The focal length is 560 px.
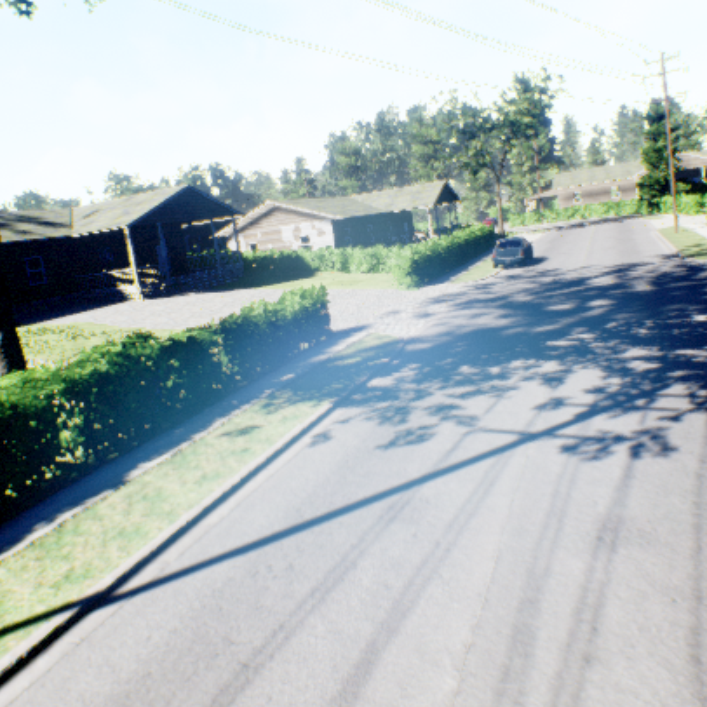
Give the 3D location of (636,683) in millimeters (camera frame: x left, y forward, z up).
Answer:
(-2289, 4894, -2623)

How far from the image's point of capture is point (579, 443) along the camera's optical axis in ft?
30.1

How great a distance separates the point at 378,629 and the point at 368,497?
269 cm

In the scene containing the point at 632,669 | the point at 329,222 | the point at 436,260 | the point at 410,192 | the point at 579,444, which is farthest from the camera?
the point at 410,192

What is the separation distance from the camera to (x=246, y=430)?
11764mm

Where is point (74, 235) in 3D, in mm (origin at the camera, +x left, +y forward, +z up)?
(16362, 31948, 7004)

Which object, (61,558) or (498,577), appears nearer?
(498,577)

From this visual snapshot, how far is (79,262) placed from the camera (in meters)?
33.7

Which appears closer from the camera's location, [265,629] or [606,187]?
[265,629]

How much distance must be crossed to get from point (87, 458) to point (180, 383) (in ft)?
9.93

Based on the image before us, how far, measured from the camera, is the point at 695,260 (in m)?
24.7

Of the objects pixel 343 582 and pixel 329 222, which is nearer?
pixel 343 582

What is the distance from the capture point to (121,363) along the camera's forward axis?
464 inches

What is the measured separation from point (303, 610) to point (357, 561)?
3.07ft

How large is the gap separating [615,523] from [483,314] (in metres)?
13.8

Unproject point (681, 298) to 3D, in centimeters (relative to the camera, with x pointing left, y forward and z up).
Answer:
(-1060, 1793, 186)

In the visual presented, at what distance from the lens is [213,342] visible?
1433 cm

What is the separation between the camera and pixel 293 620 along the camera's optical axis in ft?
20.4

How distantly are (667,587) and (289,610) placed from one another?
386cm

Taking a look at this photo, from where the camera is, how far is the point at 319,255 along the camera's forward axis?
135 feet

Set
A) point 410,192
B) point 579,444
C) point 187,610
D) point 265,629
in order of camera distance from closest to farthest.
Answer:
point 265,629 → point 187,610 → point 579,444 → point 410,192

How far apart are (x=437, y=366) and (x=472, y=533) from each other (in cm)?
769

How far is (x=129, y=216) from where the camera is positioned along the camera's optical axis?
31.5 metres
